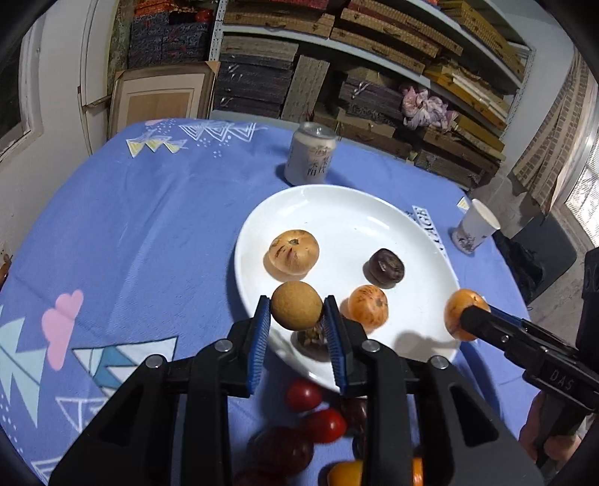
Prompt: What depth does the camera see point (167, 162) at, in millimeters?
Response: 310 mm

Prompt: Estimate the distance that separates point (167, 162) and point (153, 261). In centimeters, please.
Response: 19.5 cm

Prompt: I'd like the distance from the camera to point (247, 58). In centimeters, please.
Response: 86.6 cm

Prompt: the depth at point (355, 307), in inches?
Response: 7.2 in

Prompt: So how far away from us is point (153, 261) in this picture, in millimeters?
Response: 200 mm

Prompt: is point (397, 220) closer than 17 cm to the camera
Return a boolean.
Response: false

